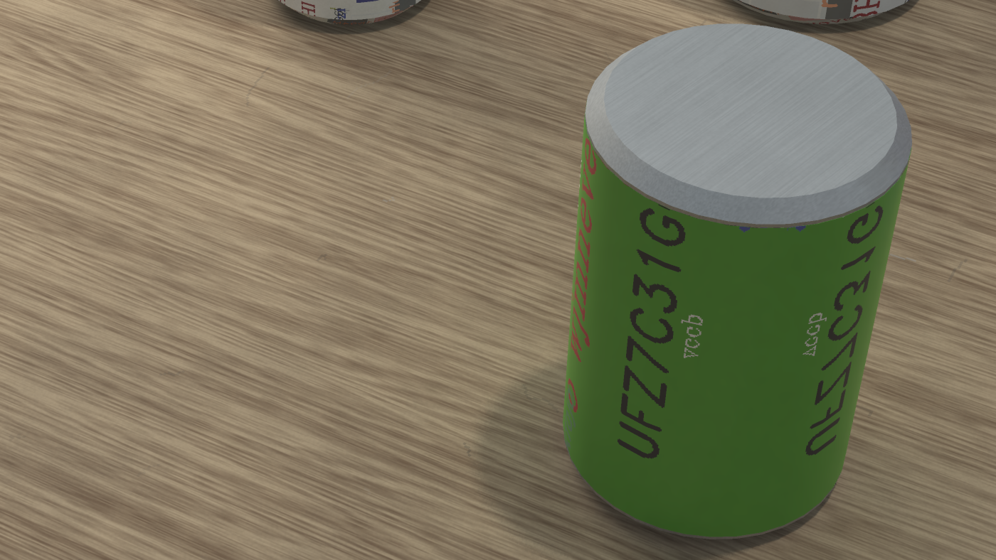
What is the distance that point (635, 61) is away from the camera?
0.44m

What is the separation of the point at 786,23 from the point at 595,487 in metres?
0.23

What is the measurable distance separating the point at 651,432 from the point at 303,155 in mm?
183

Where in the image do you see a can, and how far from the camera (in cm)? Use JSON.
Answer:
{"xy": [727, 274], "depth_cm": 41.5}

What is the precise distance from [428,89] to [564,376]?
13.8 cm

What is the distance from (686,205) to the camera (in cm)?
40.8

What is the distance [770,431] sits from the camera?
1.473ft

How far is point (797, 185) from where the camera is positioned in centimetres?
40.9

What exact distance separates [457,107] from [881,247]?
21.2 cm

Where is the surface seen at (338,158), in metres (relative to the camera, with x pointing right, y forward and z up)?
(-0.049, 0.590, 0.038)

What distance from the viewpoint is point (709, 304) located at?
422 mm

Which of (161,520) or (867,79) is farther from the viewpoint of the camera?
(161,520)

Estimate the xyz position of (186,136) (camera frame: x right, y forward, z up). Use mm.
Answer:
(-98, 596, 45)

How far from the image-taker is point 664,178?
0.41 meters

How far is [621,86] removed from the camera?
435 millimetres

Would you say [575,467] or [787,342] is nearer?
[787,342]

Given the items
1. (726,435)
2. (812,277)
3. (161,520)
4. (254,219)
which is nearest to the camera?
(812,277)

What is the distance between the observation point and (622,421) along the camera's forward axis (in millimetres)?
459
